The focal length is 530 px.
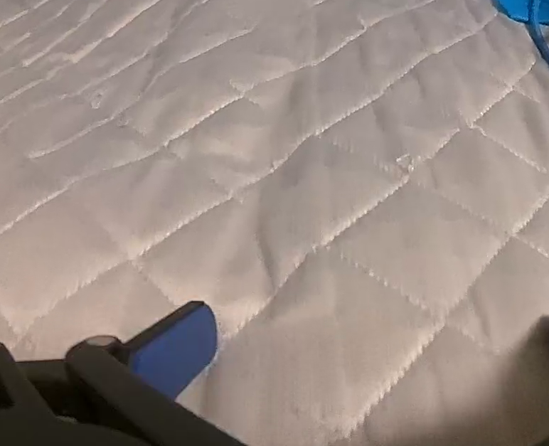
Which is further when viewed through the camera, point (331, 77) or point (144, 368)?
point (331, 77)

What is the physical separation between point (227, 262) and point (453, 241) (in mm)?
76

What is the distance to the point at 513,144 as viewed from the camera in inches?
8.12

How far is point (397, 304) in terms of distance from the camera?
156 mm

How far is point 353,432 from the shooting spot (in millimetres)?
130

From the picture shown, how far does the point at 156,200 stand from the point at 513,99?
169 mm

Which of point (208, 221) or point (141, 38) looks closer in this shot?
point (208, 221)

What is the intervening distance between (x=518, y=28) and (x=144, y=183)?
238 mm

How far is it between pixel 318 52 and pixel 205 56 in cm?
6.0

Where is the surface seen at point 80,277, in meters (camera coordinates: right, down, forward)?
(-0.066, 0.019, 0.171)

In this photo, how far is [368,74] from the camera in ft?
0.820

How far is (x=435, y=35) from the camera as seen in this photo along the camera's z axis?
10.85 inches

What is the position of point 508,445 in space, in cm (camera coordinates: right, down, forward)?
(5.8, 6.0, 12.0)

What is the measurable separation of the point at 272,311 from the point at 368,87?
13.0 centimetres

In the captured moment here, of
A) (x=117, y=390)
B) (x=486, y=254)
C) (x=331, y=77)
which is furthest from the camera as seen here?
(x=331, y=77)

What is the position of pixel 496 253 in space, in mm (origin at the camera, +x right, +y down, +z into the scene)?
(74, 11, 167)

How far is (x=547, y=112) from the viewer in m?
0.221

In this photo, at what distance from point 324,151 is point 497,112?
85 millimetres

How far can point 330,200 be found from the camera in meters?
0.190

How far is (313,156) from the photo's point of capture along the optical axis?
20.8 cm

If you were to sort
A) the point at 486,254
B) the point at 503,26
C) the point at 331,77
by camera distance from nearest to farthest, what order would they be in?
the point at 486,254 < the point at 331,77 < the point at 503,26

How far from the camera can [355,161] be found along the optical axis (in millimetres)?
205

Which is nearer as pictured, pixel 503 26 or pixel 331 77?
pixel 331 77
